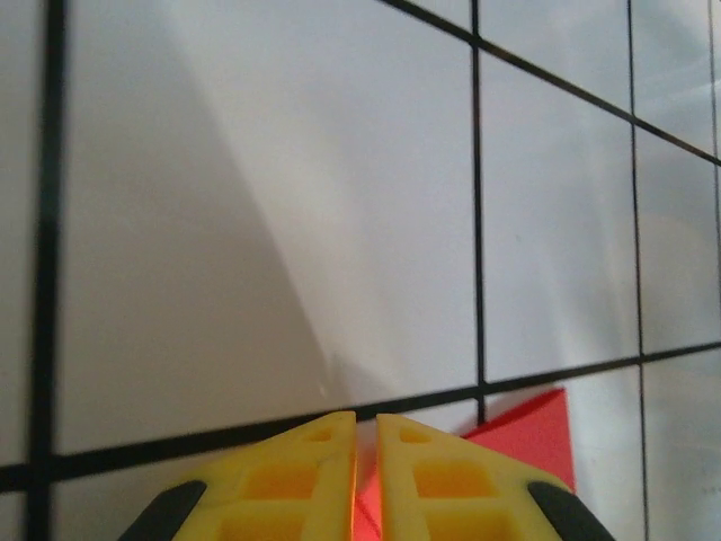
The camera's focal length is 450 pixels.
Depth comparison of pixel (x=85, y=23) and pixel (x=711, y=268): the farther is pixel (x=711, y=268).
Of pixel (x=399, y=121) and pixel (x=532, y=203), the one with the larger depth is pixel (x=532, y=203).
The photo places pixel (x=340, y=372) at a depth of 0.097 m.
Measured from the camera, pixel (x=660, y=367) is 0.191 m away.
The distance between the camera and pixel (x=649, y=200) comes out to 0.191 m.
